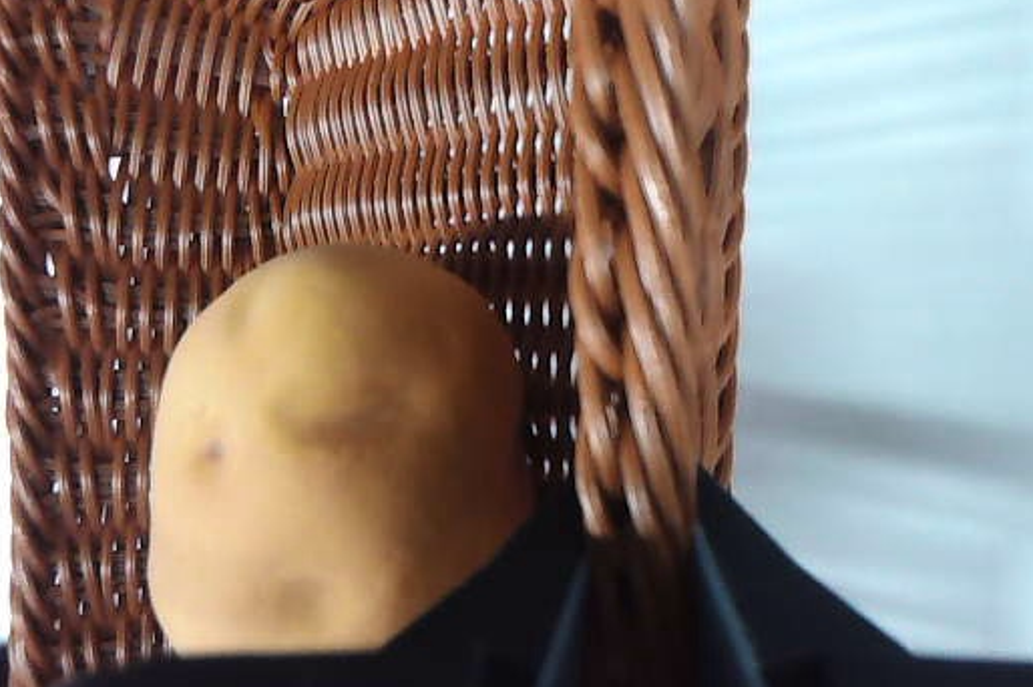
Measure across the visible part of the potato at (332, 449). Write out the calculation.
Physical size ≈ 6.2 cm
Opposite edges: (154, 455), (521, 443)
Apparent size = sqrt((521 - 154)^2 + (455 - 443)^2) = 367 px
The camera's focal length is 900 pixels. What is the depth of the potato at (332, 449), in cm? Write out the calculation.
Depth = focal length * physical size / apparent size = 900 * 6.2 / 367 = 15.2 cm
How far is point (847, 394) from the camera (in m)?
0.24
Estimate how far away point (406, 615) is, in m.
0.14
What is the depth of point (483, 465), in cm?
15.7
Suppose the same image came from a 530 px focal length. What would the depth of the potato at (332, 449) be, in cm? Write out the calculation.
Depth = focal length * physical size / apparent size = 530 * 6.2 / 367 = 9.0 cm
